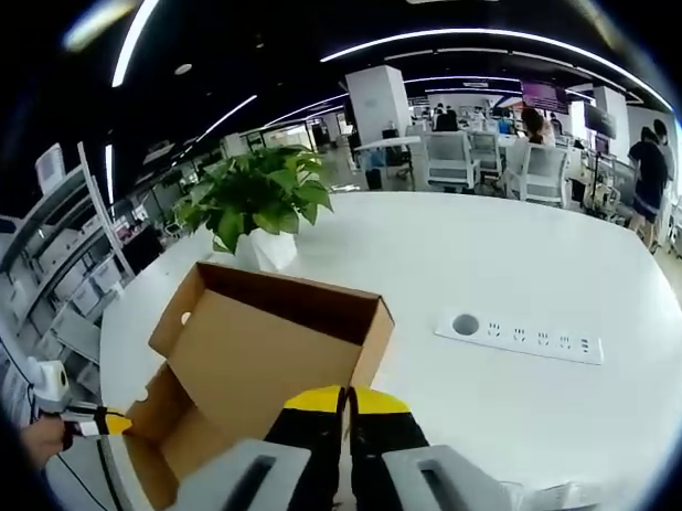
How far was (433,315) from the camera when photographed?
1.094 feet

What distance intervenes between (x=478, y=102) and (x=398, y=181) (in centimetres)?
386.1

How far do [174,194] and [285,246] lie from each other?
601.2cm

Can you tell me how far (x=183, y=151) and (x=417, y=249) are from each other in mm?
6530

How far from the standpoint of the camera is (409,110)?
4841mm

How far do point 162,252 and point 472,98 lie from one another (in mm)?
7208

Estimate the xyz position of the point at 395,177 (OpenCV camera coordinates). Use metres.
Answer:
(0.988, -1.455, 4.045)

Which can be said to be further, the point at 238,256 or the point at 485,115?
the point at 485,115

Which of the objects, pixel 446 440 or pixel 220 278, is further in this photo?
pixel 220 278

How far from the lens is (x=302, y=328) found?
194 mm

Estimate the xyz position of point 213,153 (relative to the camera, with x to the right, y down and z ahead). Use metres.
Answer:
(-3.424, -2.820, 5.206)

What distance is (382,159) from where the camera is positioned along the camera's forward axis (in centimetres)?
400.7

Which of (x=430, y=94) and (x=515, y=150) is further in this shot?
(x=430, y=94)

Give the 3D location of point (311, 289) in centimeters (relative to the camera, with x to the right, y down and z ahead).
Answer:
(-2.3, 2.7, 17.9)

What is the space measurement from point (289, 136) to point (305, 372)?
640.2 centimetres

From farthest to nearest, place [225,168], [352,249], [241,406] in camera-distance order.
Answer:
[352,249], [225,168], [241,406]

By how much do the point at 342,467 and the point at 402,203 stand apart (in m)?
0.745

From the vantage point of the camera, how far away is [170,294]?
2.114ft

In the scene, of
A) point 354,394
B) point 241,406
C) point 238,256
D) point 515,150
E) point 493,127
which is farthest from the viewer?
point 493,127

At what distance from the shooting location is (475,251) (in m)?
0.444

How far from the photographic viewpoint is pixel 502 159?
2.064m

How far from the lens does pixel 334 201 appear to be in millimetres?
955

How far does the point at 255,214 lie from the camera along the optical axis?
1.392ft
